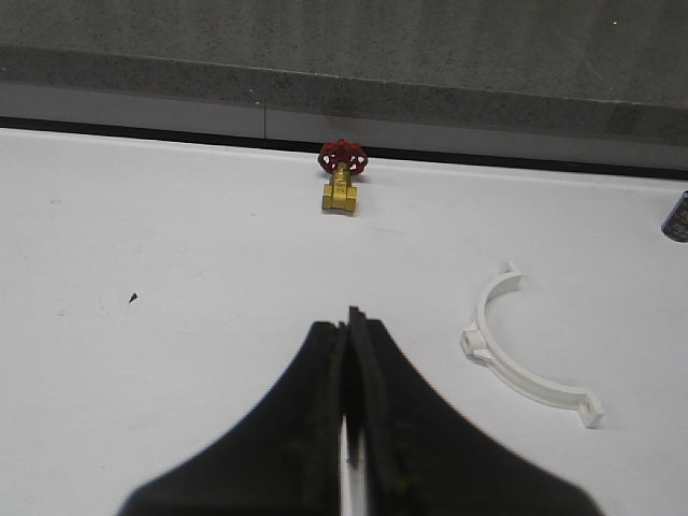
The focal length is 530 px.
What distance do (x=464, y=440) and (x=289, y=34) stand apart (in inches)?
23.12

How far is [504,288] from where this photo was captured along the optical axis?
18.25 inches

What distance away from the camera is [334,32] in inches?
23.36

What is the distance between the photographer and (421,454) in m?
0.068

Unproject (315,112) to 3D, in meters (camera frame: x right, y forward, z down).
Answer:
(-0.032, 0.571, -0.132)

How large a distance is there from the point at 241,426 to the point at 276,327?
0.346 meters

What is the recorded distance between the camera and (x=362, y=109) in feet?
1.860

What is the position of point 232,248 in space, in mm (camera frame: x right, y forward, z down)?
(-101, 477, 13)

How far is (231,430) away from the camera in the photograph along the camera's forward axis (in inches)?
3.01

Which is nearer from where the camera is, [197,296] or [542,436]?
[542,436]

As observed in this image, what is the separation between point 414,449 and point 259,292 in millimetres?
382

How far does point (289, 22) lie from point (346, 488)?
1.657 feet

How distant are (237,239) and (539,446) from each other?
298 millimetres

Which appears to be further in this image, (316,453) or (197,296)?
(197,296)

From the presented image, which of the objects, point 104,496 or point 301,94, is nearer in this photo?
point 104,496

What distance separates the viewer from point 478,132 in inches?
23.20

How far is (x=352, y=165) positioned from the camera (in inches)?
21.86

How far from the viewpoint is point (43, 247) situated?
0.454 meters

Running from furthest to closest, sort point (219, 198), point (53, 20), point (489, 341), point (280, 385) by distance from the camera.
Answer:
point (53, 20), point (219, 198), point (489, 341), point (280, 385)

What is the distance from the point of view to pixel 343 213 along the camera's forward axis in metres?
0.530

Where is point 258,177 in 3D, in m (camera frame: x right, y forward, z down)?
(-0.092, 0.559, -0.060)

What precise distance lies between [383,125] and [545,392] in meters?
0.324

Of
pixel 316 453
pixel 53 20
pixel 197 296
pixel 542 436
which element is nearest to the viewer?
pixel 316 453
